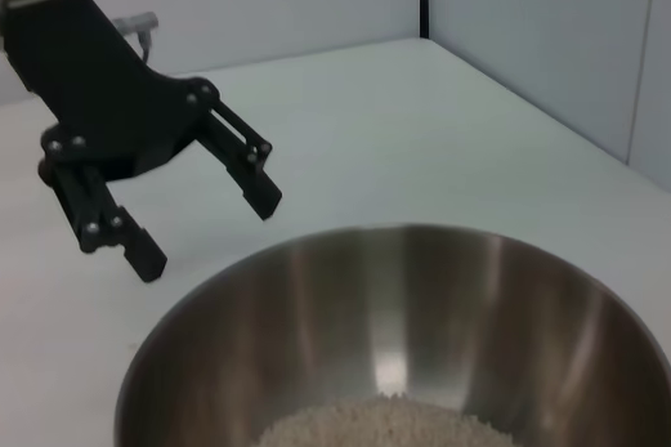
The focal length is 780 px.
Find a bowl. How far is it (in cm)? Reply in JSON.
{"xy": [401, 293], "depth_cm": 43.4}
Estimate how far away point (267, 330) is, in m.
0.41
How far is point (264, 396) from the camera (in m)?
0.41
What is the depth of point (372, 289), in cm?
43.4
